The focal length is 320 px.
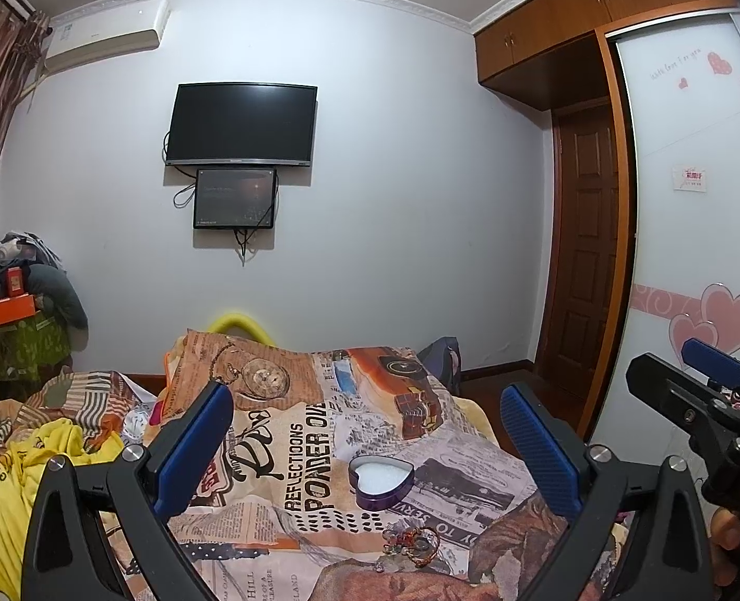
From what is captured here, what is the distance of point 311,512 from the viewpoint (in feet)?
1.20

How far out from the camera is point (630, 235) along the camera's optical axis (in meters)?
0.93

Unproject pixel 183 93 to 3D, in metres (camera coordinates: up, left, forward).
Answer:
(1.009, 0.912, 1.130)

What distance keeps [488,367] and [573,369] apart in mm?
629

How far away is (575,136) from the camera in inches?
66.21

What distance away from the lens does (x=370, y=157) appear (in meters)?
1.58

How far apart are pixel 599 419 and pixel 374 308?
1299mm

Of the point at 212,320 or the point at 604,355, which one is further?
the point at 212,320

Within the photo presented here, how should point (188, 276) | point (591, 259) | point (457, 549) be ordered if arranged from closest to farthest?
1. point (457, 549)
2. point (188, 276)
3. point (591, 259)

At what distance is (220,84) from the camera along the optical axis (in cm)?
118.8

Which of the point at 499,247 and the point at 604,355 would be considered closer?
the point at 604,355

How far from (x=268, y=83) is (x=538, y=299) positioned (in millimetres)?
2268

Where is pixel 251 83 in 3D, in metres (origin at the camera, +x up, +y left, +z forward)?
(1.069, 0.586, 1.242)

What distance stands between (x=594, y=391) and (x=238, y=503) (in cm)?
137.0

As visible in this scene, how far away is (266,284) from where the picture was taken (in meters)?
1.55

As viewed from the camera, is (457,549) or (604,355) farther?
(604,355)

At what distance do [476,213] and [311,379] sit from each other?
1495 millimetres

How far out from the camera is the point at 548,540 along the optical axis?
0.28 meters

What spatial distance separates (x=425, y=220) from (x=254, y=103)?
1121 millimetres

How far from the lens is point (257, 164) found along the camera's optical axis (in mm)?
1356

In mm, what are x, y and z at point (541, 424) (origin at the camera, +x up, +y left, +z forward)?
(-38, -53, 84)

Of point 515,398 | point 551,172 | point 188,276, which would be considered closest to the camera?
point 515,398

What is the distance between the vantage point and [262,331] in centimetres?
157.7
